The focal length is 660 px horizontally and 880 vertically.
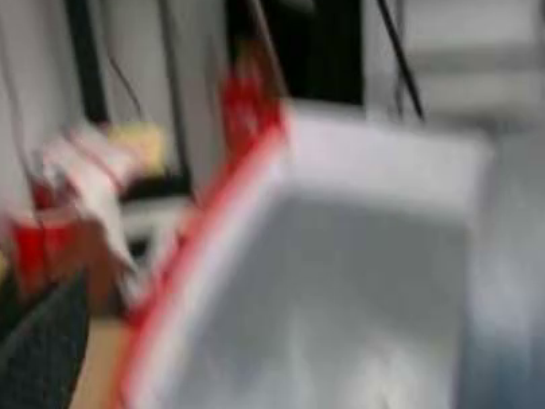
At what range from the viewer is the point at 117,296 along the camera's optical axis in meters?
1.049

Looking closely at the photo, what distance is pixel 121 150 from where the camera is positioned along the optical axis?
126.8 centimetres

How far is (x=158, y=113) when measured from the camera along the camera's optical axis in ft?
5.856

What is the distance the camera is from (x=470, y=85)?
2.820 m

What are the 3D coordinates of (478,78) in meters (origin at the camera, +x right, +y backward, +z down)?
(0.889, -2.808, -0.404)

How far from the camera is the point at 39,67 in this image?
1.175 m

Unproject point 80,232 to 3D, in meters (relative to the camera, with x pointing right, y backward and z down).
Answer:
(-0.313, -1.078, 0.036)

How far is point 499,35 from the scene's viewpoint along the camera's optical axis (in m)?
2.757

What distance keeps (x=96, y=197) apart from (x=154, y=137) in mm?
180

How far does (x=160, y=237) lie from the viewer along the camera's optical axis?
113.8 centimetres

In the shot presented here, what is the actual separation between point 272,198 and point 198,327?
0.242 ft

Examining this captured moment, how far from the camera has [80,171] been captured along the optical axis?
1.206 meters

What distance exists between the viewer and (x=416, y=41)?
2765 millimetres

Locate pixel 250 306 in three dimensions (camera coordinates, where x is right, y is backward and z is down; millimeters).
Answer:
(-10, -300, 35)

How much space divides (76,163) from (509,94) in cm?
214.9

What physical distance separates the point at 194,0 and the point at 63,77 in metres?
0.845

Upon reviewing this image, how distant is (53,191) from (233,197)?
931mm

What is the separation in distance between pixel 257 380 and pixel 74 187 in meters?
0.913
